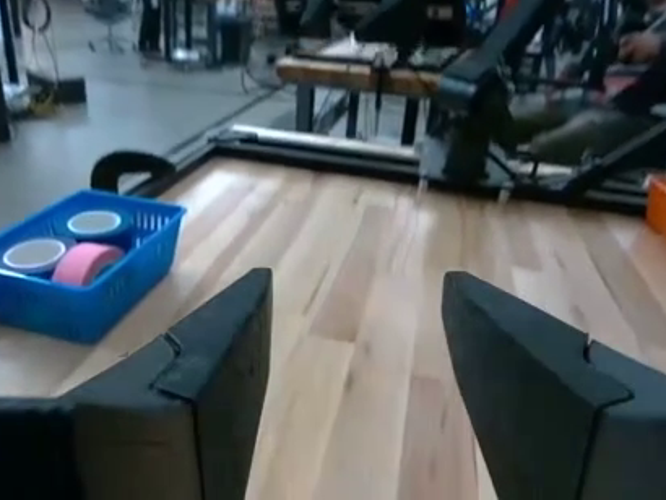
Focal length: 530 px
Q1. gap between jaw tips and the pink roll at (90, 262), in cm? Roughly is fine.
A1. The pink roll at (90, 262) sits 31 centimetres from the gripper's fingertips.

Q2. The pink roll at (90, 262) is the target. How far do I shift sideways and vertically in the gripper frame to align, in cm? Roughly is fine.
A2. To line the gripper up with the pink roll at (90, 262) in its own frame, it should move 17 centimetres left and 10 centimetres down.

